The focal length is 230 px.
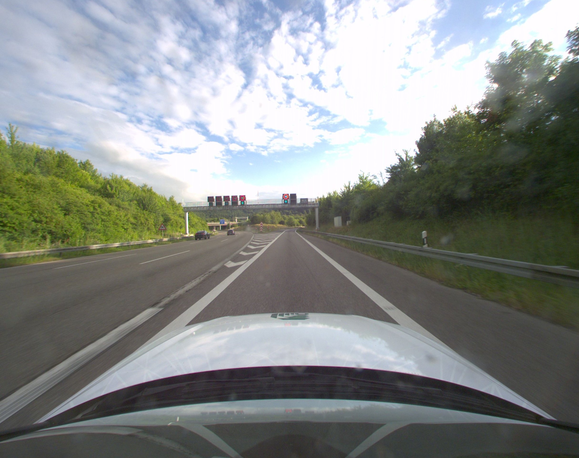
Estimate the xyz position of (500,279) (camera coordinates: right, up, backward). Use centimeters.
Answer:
(478, -112, -534)

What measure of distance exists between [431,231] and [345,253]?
571 cm

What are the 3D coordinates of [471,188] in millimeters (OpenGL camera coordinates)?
(9606, 2136, -12306)

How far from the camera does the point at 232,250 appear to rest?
15.6m

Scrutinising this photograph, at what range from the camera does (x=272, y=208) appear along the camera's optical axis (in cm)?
5254

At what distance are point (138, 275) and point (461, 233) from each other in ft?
44.0

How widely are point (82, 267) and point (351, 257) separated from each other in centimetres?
1245

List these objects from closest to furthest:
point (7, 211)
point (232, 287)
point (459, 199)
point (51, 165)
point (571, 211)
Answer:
point (232, 287) < point (571, 211) < point (459, 199) < point (7, 211) < point (51, 165)

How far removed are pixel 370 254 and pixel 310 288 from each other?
285 inches

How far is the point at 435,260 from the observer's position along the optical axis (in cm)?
762

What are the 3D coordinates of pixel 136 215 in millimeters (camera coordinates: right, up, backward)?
(-22537, 2008, -33686)

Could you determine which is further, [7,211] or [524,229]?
[7,211]

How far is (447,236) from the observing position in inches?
534

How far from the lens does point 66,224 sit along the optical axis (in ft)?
66.7

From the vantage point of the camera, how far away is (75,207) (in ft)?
75.5

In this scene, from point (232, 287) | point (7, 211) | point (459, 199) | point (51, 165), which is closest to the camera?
point (232, 287)

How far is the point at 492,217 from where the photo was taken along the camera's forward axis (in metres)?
11.5

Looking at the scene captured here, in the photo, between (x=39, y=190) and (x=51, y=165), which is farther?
(x=51, y=165)

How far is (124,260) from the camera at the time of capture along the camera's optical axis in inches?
492

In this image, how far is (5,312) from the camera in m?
4.25

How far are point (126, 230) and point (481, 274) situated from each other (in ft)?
122

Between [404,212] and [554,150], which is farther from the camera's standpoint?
[404,212]

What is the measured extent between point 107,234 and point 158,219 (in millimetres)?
17707
